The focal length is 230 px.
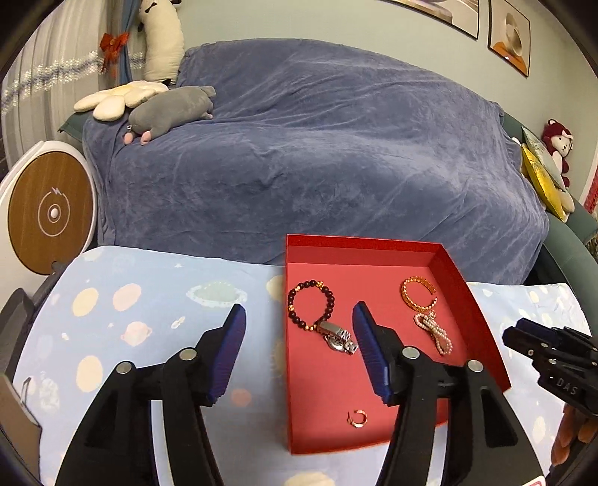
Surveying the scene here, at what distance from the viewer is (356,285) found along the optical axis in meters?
0.297

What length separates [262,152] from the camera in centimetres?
67.3

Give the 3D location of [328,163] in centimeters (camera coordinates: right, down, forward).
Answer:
(8.4, -26.7, 66.3)

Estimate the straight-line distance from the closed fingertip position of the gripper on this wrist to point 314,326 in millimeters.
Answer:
121

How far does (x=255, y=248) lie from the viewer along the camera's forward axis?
0.803 meters

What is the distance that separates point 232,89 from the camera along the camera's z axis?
3.122ft

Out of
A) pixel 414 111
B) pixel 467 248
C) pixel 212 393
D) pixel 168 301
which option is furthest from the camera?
pixel 414 111

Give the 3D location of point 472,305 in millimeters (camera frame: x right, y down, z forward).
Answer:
(220, 69, 230)

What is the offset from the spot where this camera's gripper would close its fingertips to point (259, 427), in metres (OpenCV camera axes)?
(-0.036, 0.121, 0.030)

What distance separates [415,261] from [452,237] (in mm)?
547

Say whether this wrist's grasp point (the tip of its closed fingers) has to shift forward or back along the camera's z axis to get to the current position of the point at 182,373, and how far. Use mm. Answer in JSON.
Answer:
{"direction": "back", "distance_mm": 69}

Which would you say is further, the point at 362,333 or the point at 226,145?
the point at 226,145

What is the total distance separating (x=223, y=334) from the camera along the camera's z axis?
0.086 metres

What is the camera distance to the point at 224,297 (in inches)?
10.36

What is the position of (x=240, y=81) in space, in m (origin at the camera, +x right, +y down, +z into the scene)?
(-0.311, -0.886, 0.943)

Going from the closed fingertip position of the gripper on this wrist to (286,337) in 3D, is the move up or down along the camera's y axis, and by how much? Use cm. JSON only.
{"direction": "down", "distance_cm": 3.7}

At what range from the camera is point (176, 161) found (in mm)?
655

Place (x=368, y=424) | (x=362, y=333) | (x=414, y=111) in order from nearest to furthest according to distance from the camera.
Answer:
(x=362, y=333) → (x=368, y=424) → (x=414, y=111)

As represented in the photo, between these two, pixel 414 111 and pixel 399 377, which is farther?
pixel 414 111

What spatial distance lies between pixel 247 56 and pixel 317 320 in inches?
52.90

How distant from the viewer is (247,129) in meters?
0.786

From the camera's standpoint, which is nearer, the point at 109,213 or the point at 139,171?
the point at 139,171

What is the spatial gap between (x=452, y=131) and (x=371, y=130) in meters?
0.498

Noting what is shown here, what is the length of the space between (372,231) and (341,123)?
1.667 ft

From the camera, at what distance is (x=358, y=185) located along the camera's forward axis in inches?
26.56

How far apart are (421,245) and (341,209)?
1.384 ft

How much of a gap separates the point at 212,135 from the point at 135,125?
36.7 cm
